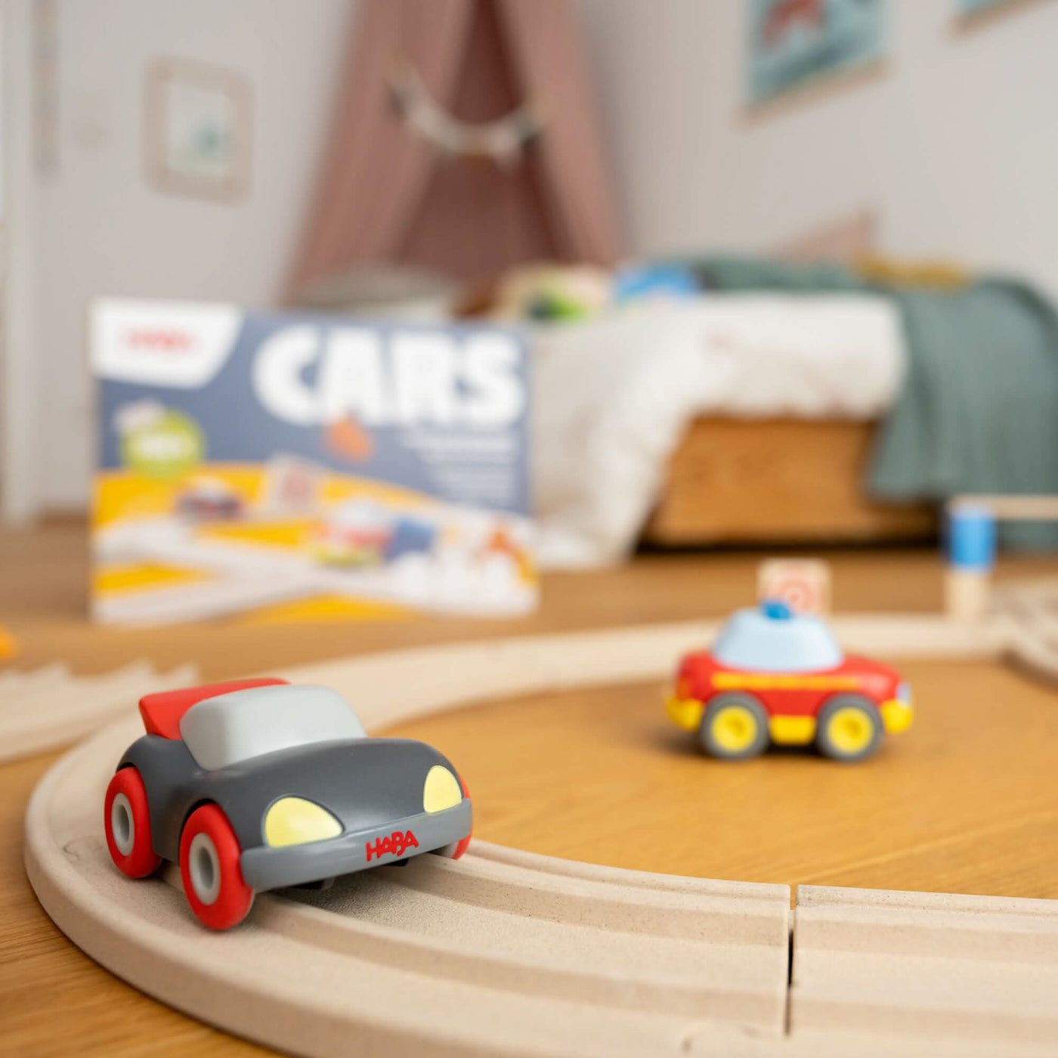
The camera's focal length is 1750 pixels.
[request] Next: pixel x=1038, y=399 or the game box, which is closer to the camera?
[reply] the game box
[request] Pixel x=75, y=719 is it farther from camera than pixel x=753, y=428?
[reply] no
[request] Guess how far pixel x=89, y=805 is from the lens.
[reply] about 73.7 cm
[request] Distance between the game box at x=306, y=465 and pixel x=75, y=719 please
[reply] about 35.1 cm
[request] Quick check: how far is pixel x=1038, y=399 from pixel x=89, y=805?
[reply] about 120.8 cm
